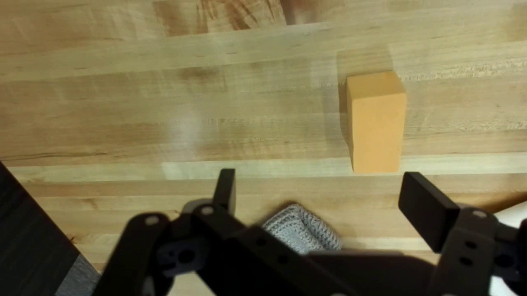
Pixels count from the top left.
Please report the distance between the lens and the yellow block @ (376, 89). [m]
It's roughly 0.217 m from the lens.
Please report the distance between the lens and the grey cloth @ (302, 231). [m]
It's roughly 0.319 m from the lens.
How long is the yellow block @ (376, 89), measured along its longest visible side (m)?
It's 0.079 m long.
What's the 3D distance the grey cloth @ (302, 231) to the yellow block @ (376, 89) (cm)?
I get 17.0 cm.
